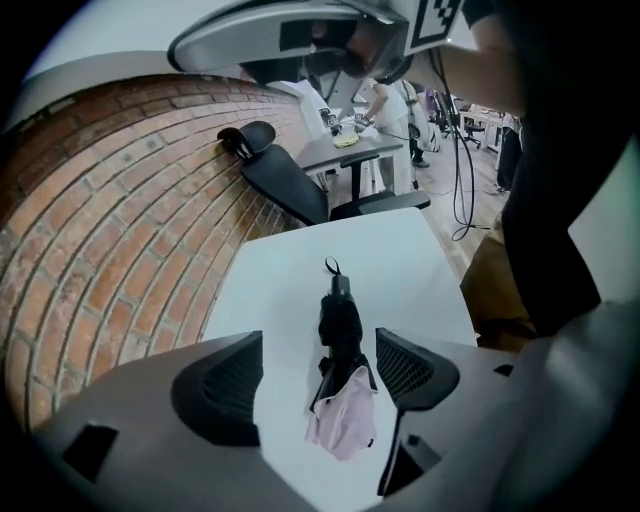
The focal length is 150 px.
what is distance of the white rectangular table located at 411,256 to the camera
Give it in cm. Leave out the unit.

27.9

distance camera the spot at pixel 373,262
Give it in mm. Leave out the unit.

305

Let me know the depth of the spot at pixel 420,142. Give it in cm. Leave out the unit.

219.2

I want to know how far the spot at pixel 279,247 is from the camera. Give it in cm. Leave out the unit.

44.6

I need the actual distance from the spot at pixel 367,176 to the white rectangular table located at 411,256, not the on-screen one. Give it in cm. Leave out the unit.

227.4

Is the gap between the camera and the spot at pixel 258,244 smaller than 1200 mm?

yes

